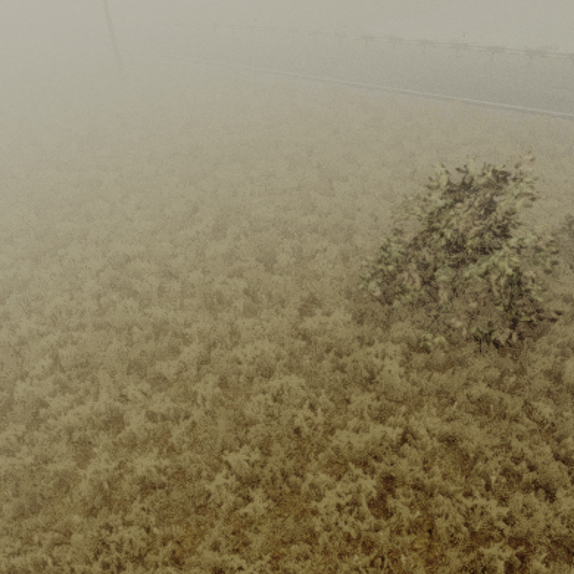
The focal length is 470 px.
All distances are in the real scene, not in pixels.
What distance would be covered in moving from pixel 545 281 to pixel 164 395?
28.0 ft

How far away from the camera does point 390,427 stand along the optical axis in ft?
24.5

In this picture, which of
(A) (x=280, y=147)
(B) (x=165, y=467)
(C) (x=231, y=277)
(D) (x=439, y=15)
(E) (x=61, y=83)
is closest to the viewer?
(B) (x=165, y=467)

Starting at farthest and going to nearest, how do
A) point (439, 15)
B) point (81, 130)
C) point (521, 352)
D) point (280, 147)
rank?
point (439, 15) > point (81, 130) > point (280, 147) > point (521, 352)

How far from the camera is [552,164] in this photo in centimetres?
1566

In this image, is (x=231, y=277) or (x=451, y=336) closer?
(x=451, y=336)

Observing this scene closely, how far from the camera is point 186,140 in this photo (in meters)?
18.3

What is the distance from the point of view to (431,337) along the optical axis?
917cm

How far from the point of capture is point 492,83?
22.8 meters

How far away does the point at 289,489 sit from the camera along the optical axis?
6.76m

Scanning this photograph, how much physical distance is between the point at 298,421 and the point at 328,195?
8.93 meters

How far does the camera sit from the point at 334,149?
17333mm

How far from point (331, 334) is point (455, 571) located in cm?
439

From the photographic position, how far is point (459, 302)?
32.6 feet

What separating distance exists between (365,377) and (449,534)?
118 inches

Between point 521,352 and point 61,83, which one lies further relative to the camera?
point 61,83

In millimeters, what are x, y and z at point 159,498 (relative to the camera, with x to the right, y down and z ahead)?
(-1794, 2959, 6537)

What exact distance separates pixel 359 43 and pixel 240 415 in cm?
3121

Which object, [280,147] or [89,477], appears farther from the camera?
[280,147]

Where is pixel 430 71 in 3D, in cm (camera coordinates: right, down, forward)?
(746, -1128, 2497)

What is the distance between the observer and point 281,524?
21.6 feet

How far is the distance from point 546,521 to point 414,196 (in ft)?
19.5
